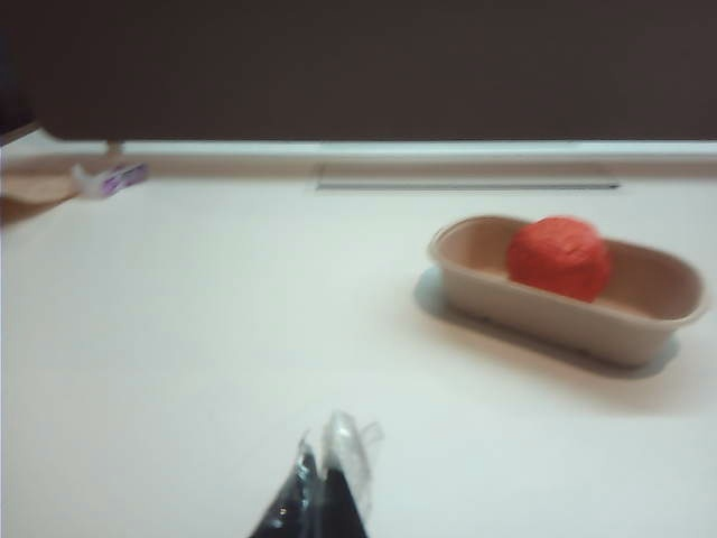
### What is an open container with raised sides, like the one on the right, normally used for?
It is normally used for holding food or other small items.

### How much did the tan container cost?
I can't tell its price from the photo.

### Which would the camera see as farther away: the spot at (583, 76) or the orange seen at (558, 257)?
spot at (583, 76)

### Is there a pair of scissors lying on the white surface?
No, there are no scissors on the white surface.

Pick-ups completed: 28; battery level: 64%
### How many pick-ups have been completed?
28 pick-ups

### Which is nearer in depth, the spot at (580, 393) or the spot at (205, 50)?
spot at (580, 393)

